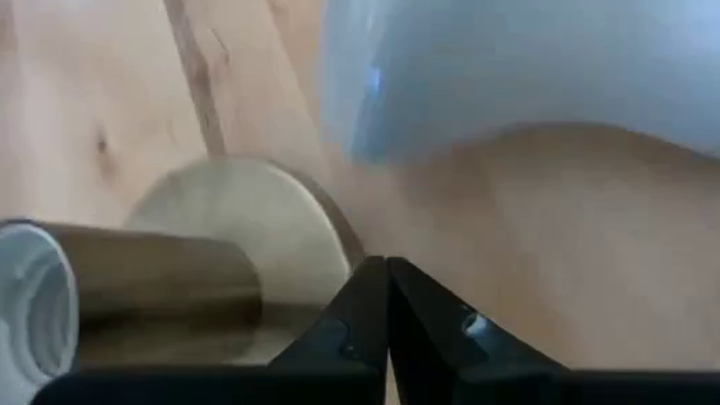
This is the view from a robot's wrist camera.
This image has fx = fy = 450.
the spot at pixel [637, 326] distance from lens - 11.3cm
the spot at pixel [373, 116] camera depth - 13.1cm
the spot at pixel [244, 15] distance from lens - 17.4cm
